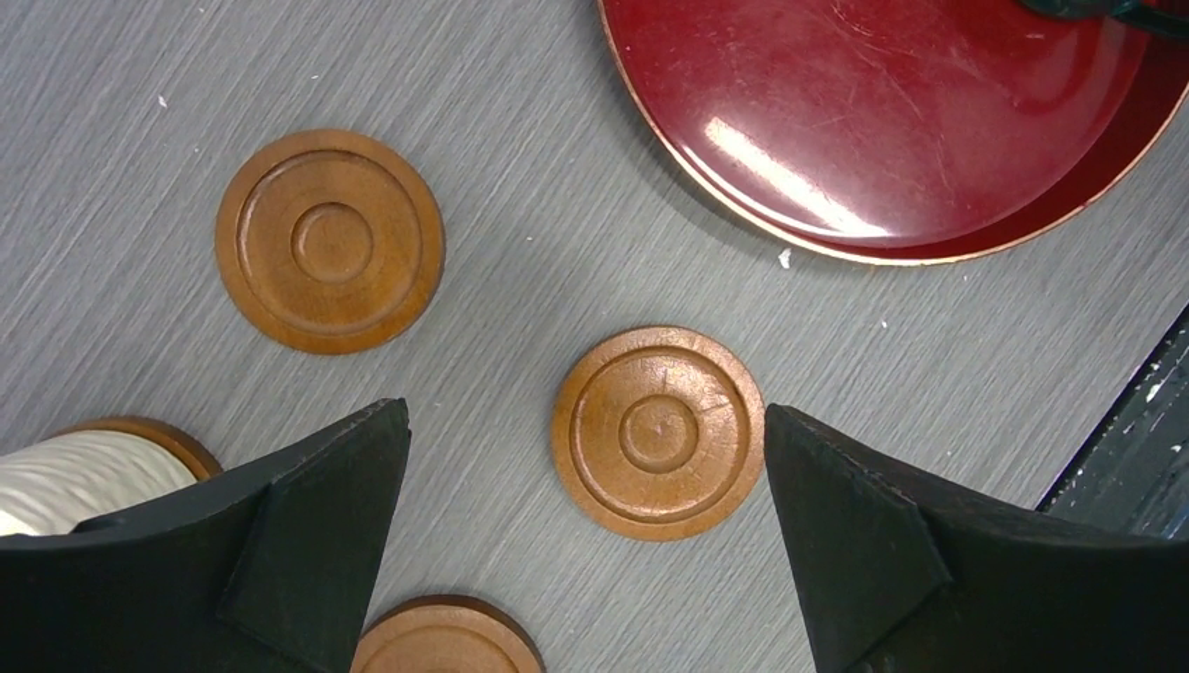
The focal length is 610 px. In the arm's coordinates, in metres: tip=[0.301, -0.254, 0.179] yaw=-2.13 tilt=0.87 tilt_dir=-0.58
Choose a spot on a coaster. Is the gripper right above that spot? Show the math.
Coaster: pixel (658, 412)
Going straight down, the gripper lands at: (581, 374)
Offset right in the image ≈ 0.039 m
Offset up in the image ≈ -0.019 m
Image right, in the arm's axes = (cos(yaw), sin(yaw)) = (cos(-2.13), sin(-2.13)) = (-0.531, -0.848)
Image up, in the arm's axes = (-sin(yaw), cos(yaw)) = (0.848, -0.531)
Move = offset right · image right + offset up · image up = 0.039 · (-0.531, -0.848) + (-0.019) · (0.848, -0.531) = (-0.037, -0.023) m
Goal = tip + move = (0.301, -0.254) + (-0.037, -0.023) = (0.264, -0.277) m
Length of the move = √((-0.037)² + (-0.023)²) = 0.044 m
Lined up (within 0.02 m)? 0.044 ≥ 0.02, so no
